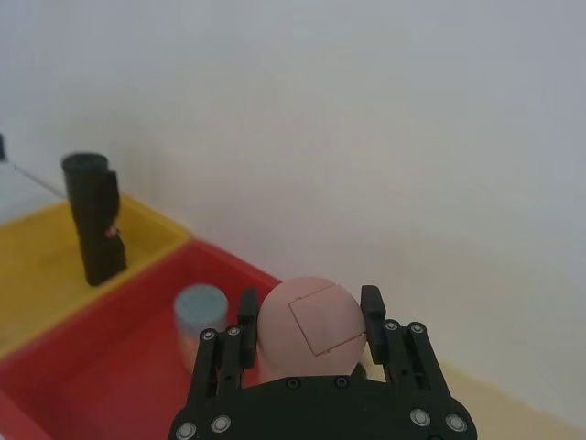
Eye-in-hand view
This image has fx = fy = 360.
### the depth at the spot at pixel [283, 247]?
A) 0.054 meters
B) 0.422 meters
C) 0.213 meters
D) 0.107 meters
B) 0.422 meters

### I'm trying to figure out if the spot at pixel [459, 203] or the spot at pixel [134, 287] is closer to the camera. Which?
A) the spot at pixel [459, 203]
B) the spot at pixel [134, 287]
A) the spot at pixel [459, 203]

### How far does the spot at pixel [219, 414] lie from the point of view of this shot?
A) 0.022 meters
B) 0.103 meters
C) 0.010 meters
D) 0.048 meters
B) 0.103 meters

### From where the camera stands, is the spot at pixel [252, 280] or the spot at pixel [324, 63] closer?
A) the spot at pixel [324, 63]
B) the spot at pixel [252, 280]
A) the spot at pixel [324, 63]

